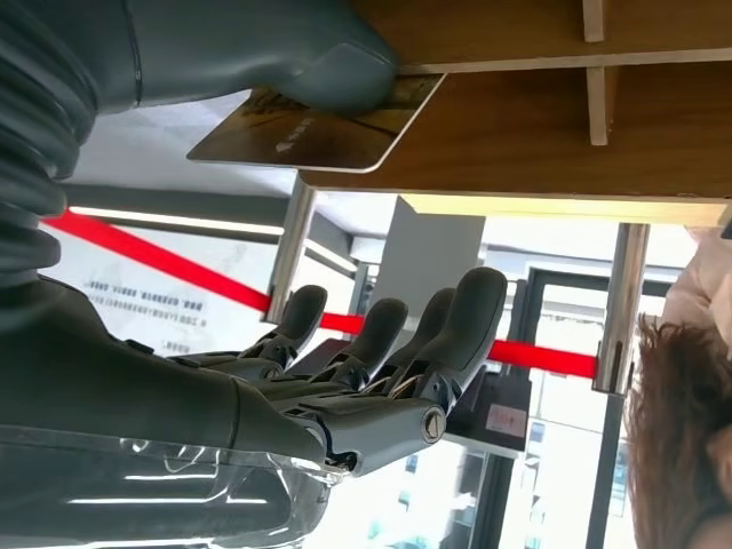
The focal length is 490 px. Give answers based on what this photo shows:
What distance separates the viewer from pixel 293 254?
140.9 centimetres

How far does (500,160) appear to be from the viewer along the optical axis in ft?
0.454

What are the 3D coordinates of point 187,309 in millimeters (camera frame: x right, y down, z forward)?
(-1210, 238, 3407)

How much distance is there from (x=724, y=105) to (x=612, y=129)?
0.025 metres

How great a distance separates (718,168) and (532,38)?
53 millimetres

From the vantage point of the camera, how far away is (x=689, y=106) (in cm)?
11.8

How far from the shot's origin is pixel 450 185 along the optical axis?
0.468 ft

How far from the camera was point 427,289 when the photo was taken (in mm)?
1022

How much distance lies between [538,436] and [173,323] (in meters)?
2.688

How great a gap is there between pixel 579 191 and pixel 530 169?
15 mm

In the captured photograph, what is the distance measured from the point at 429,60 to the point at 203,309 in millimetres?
3428

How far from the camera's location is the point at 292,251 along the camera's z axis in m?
1.409

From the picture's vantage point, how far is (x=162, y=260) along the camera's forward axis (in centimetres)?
106.4

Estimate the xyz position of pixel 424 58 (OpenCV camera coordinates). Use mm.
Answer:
(15, -54, 124)

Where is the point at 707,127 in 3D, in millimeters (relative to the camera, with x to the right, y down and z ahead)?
(83, -36, 114)

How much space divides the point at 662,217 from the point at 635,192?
42.7 centimetres

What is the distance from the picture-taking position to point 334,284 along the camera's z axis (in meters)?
3.781

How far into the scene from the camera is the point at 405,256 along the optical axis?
1.056 m
